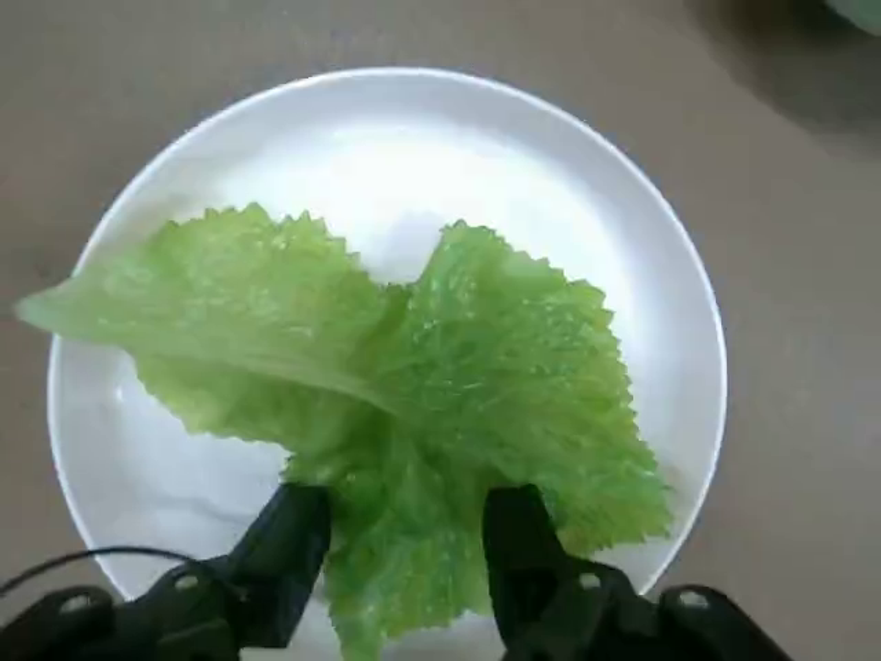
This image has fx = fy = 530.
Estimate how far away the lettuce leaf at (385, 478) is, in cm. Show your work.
Physical size ≈ 12.1 cm
Endpoints: (276, 224), (448, 622)
Apparent size = √((448 - 276)² + (622 - 224)²) = 434 px
Depth = focal length · physical size / apparent size = 530 · 12.1 / 434 = 14.8 cm
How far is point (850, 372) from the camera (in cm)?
17.8
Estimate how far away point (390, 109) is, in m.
0.137
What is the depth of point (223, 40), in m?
0.140
